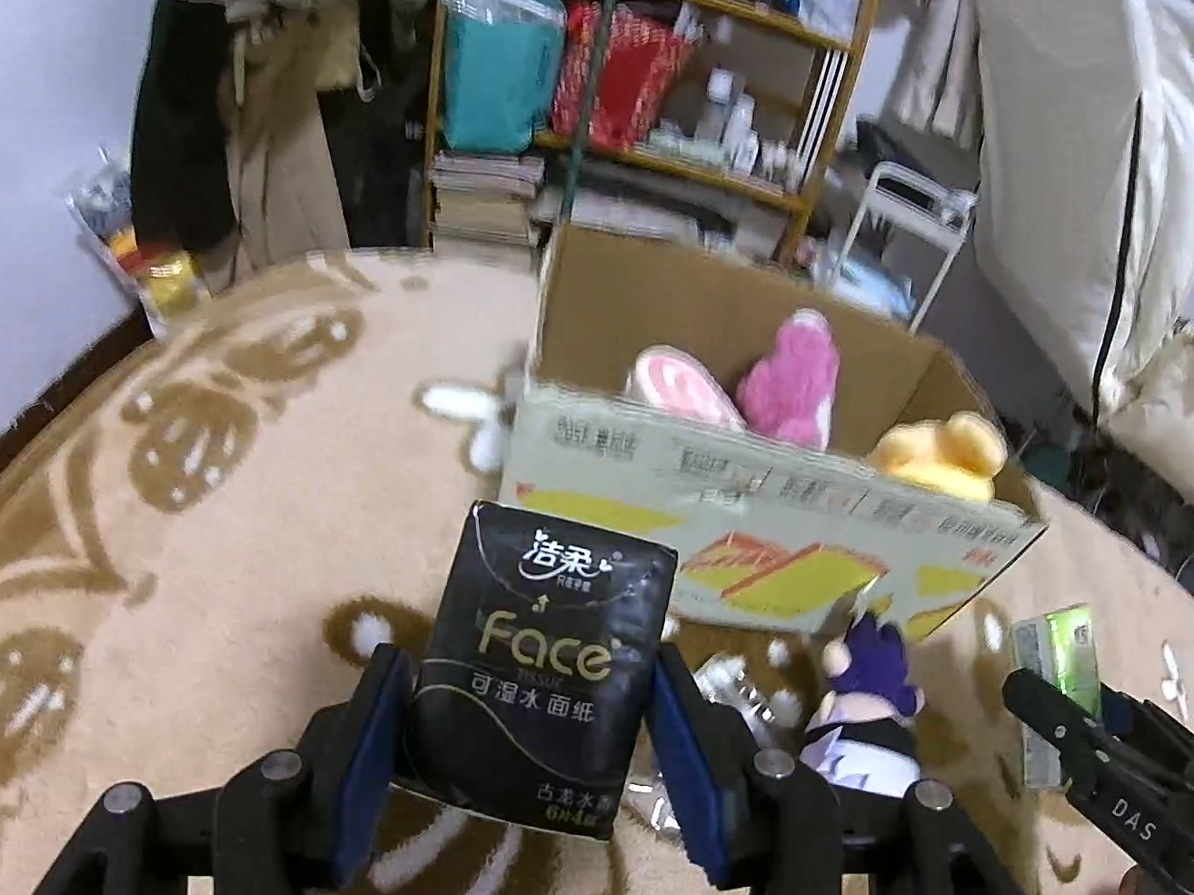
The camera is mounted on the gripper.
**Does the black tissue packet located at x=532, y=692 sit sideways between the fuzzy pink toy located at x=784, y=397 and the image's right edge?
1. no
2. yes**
1.

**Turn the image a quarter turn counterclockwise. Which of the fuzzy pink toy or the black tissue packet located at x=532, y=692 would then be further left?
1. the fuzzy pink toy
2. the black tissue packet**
1.

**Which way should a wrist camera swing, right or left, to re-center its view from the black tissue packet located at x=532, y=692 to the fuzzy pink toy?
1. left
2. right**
2.

